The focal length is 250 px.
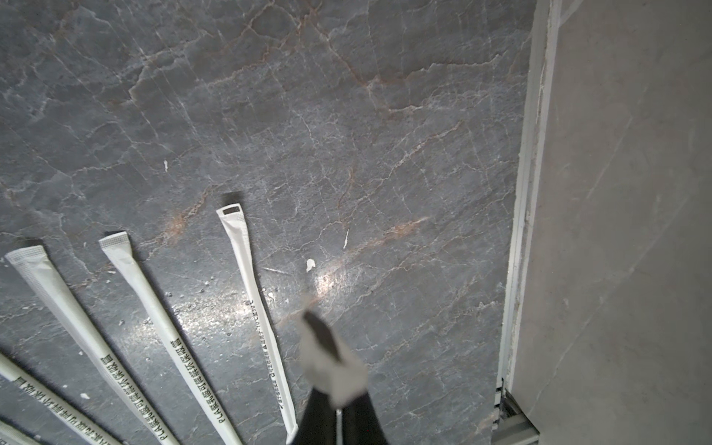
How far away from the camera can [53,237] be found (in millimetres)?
154

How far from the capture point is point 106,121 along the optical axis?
0.467 ft

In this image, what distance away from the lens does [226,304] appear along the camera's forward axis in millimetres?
191

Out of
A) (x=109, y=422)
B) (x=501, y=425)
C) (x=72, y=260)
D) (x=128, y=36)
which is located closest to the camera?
(x=128, y=36)

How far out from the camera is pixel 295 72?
154 millimetres

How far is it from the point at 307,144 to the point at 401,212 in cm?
8.7

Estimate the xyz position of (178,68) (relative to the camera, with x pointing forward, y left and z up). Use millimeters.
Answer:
(142, 94, 82)

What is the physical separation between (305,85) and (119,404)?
26.9 cm

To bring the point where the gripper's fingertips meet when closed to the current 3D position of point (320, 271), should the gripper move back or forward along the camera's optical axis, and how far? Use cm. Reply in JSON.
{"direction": "forward", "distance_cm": 10.4}

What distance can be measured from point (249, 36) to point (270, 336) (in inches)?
7.78

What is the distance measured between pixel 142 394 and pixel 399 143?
27.0 cm

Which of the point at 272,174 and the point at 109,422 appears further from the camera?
the point at 109,422

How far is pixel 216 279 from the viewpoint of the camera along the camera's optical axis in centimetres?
18.3

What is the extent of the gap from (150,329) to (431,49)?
0.273 m

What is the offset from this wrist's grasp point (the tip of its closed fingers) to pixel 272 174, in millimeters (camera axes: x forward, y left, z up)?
(74, 49, 81)

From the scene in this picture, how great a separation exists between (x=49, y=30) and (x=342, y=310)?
237mm

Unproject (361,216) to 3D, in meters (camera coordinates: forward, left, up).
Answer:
(0.192, -0.014, 0.004)

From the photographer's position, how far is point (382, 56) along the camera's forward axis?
0.530 ft

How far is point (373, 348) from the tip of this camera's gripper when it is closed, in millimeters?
154

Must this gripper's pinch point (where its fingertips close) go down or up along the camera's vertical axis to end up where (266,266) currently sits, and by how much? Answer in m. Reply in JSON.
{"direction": "up", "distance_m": 0.020}

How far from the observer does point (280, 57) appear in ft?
0.493

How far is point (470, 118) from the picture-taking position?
0.186 meters

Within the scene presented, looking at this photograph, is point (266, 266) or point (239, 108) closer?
point (239, 108)

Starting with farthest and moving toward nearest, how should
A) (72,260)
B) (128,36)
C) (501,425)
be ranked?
(501,425), (72,260), (128,36)

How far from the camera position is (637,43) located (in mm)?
168

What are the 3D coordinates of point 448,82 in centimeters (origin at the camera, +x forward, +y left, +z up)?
(17.5, -7.4, 9.2)
